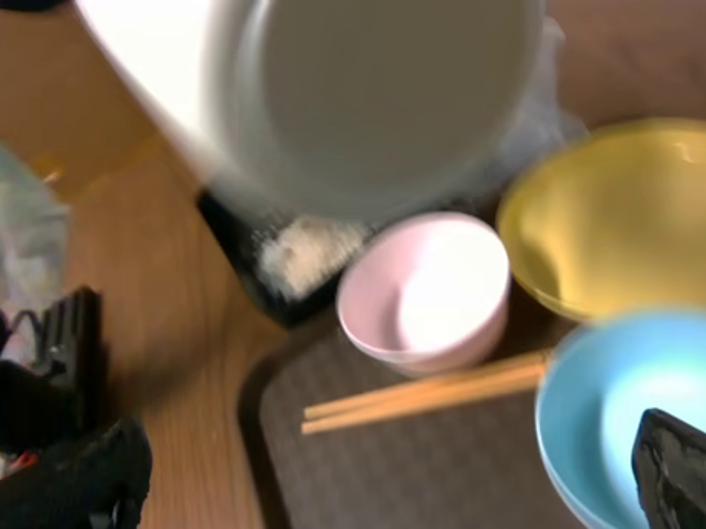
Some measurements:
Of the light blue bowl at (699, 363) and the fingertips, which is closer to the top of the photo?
The light blue bowl at (699, 363).

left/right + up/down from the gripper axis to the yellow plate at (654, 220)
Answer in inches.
7.5 inches right / 1.5 inches down.

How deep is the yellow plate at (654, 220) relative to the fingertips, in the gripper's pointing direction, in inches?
10.3 inches.

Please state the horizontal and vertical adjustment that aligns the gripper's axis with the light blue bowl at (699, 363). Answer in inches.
6.1 inches right / 2.7 inches down.

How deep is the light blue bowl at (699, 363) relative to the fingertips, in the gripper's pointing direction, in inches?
5.2 inches.

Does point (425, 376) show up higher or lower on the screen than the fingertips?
Higher.

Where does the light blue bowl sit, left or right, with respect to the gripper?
Right.

